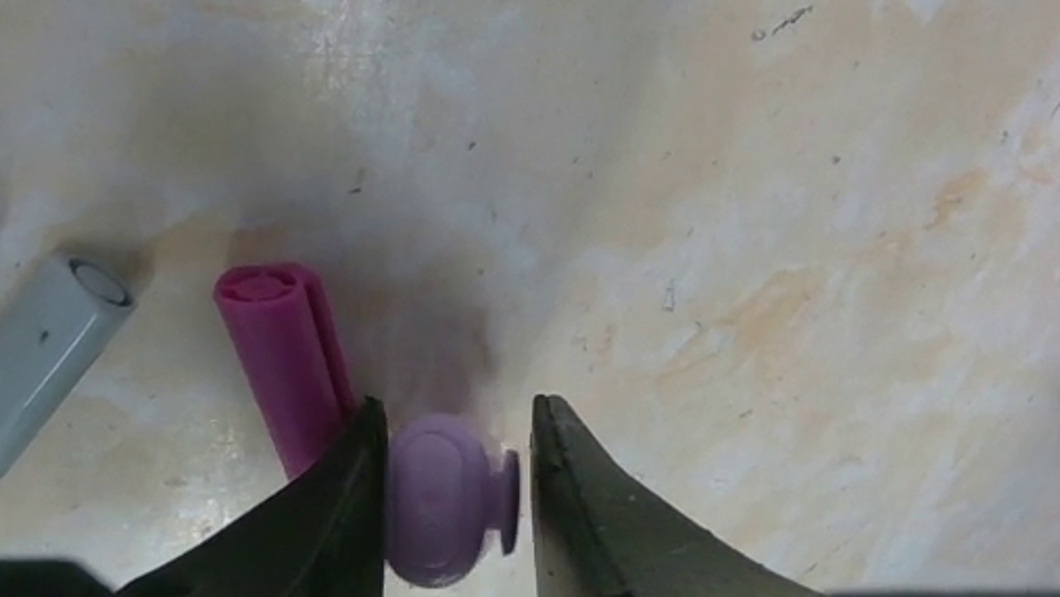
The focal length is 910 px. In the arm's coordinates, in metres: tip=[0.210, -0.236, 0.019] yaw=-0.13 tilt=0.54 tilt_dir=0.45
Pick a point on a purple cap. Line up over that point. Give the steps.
Purple cap: pixel (447, 506)
Where the gripper would land: (444, 389)
Error right in the picture ~ -0.013 m
Error up in the picture ~ 0.003 m
Picture right, in the arm's axes = (cos(yaw), sin(yaw)) = (cos(-0.13), sin(-0.13)) = (0.992, -0.130)
Picture up, in the arm's axes = (-sin(yaw), cos(yaw)) = (0.130, 0.992)
Move = error right * picture right + error up * picture up = -0.013 * (0.992, -0.130) + 0.003 * (0.130, 0.992) = (-0.013, 0.005) m
Goal = tip + move = (0.210, -0.236) + (-0.013, 0.005) = (0.197, -0.231) m
Length of the move = sqrt((-0.013)**2 + 0.005**2) = 0.014 m
Lined up before the move (within 0.02 m)? 0.014 < 0.02, so yes
